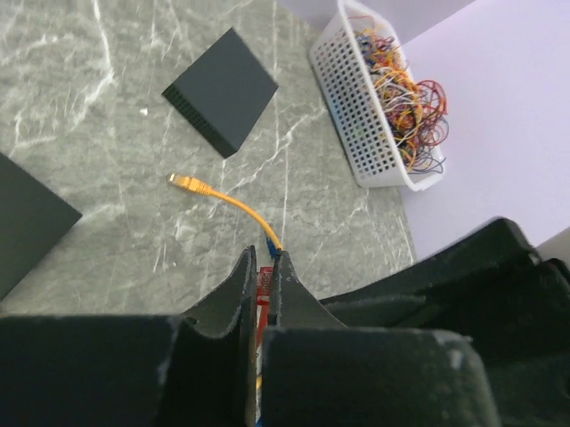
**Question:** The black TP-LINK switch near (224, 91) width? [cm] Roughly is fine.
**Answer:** Just about 10 centimeters.

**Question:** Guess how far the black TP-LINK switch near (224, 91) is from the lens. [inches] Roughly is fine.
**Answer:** Approximately 16 inches.

